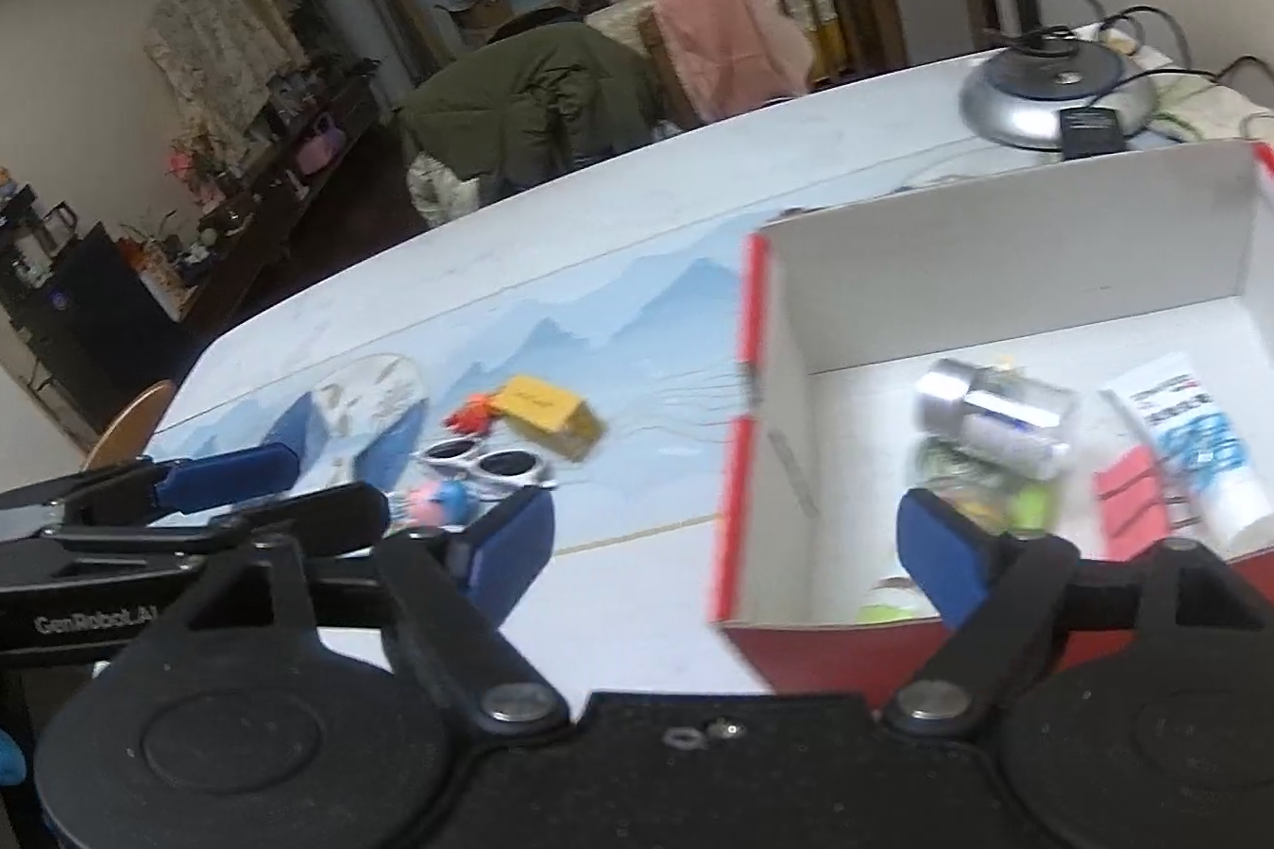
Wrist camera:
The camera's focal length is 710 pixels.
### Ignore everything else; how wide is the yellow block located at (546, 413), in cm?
Roughly 3.7 cm.

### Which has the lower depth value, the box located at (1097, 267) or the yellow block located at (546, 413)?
The box is closest.

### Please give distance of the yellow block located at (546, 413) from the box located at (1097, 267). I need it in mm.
I get 335 mm.

